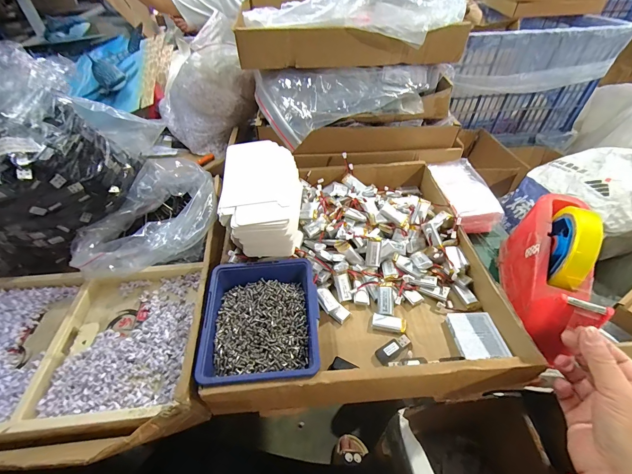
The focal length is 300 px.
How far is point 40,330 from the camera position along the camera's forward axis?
38.0 cm

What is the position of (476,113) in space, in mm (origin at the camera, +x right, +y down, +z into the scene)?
(703, -538, 1320)

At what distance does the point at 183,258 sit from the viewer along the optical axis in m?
0.441

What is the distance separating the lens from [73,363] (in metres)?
0.344

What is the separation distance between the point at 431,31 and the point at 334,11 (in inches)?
6.39

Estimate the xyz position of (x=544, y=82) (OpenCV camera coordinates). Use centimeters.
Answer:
(93.6, -63.0, 123.1)

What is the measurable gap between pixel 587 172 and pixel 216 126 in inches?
44.48

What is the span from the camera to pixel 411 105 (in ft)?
1.695

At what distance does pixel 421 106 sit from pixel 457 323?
360 millimetres

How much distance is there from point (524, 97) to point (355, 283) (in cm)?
137.6

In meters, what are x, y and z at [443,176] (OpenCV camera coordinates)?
(0.226, -0.106, 0.533)

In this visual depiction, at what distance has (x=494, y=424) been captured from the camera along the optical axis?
34.56 inches

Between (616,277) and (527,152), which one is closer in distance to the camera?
(616,277)

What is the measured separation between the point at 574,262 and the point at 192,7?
1.447 metres

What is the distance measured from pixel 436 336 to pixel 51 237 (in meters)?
0.531

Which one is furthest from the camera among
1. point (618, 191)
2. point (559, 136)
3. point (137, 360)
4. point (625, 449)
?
point (559, 136)

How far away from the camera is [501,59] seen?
1.150m

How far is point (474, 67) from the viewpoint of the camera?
1.168m

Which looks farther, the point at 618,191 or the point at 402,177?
the point at 618,191

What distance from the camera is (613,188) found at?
0.893 m

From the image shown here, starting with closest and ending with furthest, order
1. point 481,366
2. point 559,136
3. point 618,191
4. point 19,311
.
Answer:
point 481,366 → point 19,311 → point 618,191 → point 559,136

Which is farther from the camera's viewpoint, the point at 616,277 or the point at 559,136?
the point at 559,136

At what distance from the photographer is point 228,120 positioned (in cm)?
65.8
